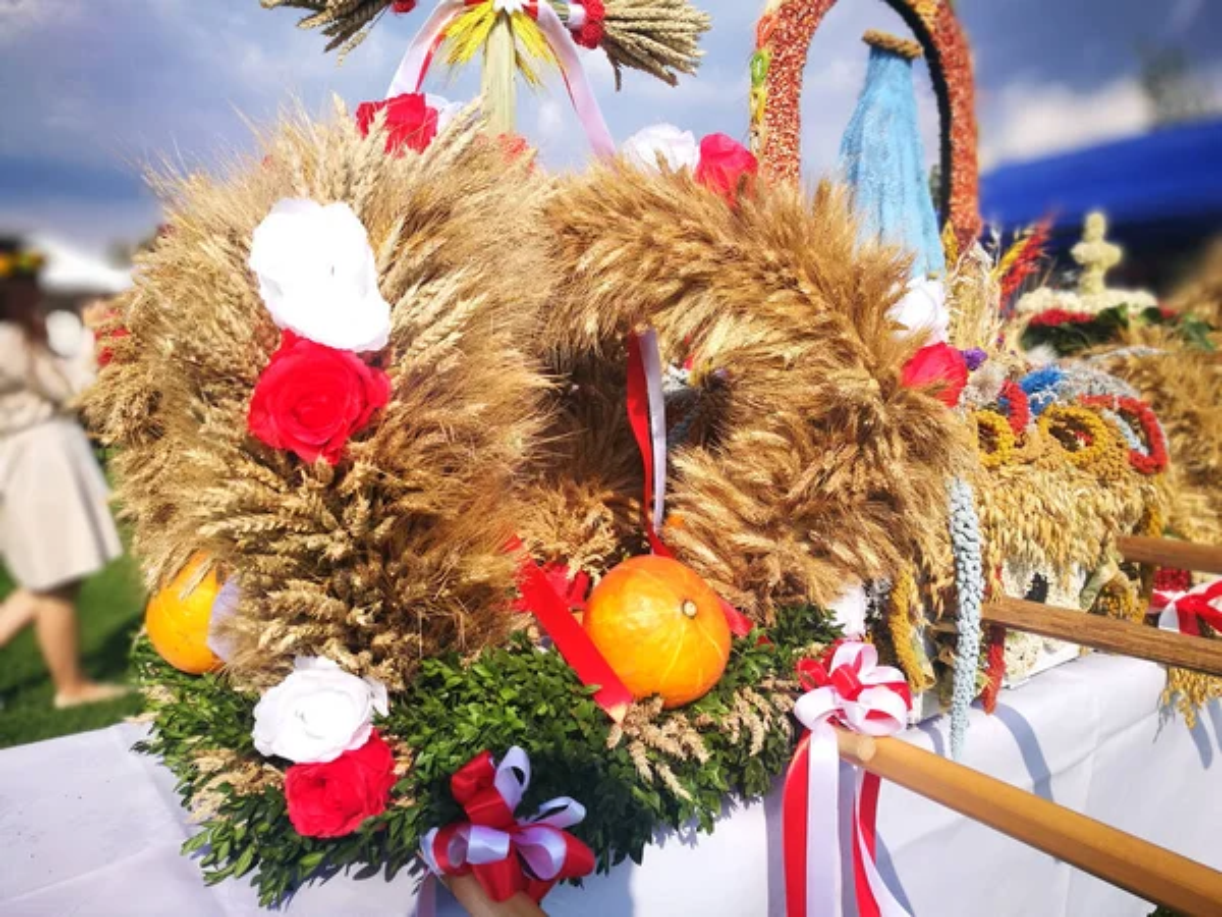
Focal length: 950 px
**Before I pick it up, is the orange fruit located at column 658, row 628 wider than 350mm?**
no

**How much jaw opening does the red ribbon located at column 569, row 632 require, in mm?**
37

